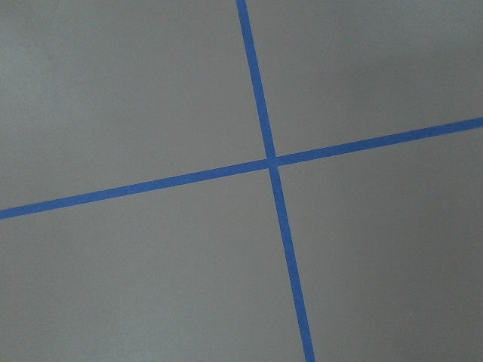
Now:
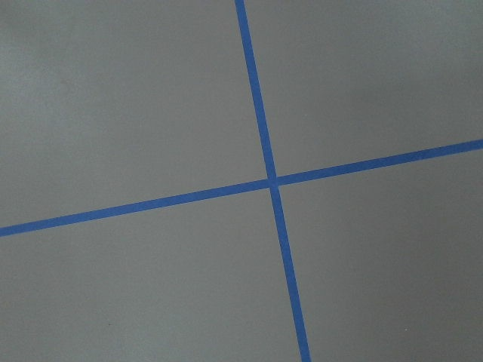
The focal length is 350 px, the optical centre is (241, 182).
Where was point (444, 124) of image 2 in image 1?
[451, 99]
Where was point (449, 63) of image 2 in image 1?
[457, 35]
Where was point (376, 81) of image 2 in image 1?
[381, 54]
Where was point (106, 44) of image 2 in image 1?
[94, 17]
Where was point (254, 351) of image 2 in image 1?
[254, 337]
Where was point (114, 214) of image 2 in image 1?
[106, 197]
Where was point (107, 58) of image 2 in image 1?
[96, 32]
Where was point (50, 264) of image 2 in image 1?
[41, 250]
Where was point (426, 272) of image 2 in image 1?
[430, 254]
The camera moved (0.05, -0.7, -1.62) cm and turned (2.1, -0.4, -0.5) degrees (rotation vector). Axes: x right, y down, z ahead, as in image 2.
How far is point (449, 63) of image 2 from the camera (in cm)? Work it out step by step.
Match in image 1: (457, 35)
Lens distortion: small
With the camera's turn undone = (457, 35) rotated by (-2.1, 0.4, 0.5) degrees = (458, 51)
Parallax in y = 51 - 63 = -12 px
Pixels from centre = 51 - 182 = -131 px
Depth = (focal length · move down - pixels from centre · move ahead) / parallax = (350 · (-0.7) - (-131) · (-1.62)) / (-12) = (-245 - 212.22) / (-12) = -457.22 / (-12) = 38.1 cm
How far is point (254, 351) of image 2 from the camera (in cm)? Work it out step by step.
Match in image 1: (254, 337)
Lens distortion: small
With the camera's turn undone = (254, 337) rotated by (-2.1, 0.4, 0.5) degrees = (255, 353)
Parallax in y = 353 - 351 = 2 px, too small to triangulate
Estimated depth ≈ 37.5 cm
